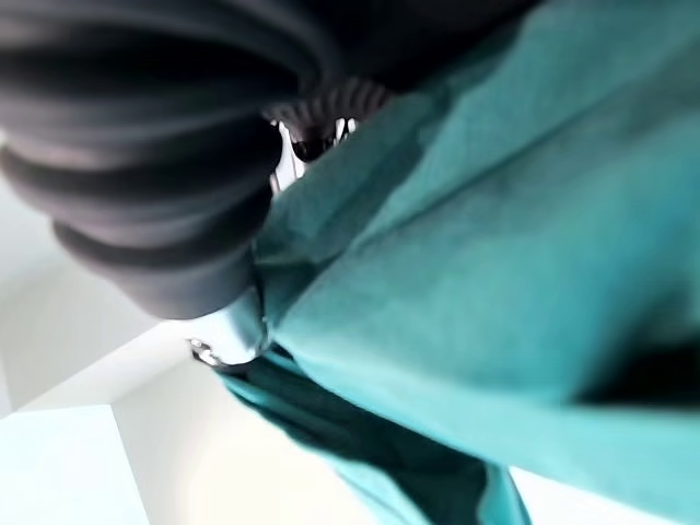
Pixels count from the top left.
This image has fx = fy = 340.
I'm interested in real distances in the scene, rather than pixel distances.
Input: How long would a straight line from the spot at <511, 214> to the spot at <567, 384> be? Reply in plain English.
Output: The 3D distance between the spot at <511, 214> and the spot at <567, 384> comes to 3.4 cm.
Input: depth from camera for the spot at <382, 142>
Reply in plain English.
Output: Relative to the camera, the spot at <382, 142> sits at a depth of 8.2 cm.
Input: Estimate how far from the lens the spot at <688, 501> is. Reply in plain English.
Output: The spot at <688, 501> appears at a camera distance of 6.1 cm.
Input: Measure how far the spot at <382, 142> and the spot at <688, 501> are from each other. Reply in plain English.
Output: As the crow flies, the spot at <382, 142> to the spot at <688, 501> is 9.3 cm.
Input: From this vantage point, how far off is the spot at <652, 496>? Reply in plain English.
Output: The distance from the camera to the spot at <652, 496> is 6.5 cm.
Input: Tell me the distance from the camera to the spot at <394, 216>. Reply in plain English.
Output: The spot at <394, 216> is at a depth of 8.1 cm.
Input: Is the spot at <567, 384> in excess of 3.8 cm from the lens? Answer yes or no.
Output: Yes.
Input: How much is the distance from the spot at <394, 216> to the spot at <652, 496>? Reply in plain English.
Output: The actual distance between the spot at <394, 216> and the spot at <652, 496> is close to 7.5 cm.
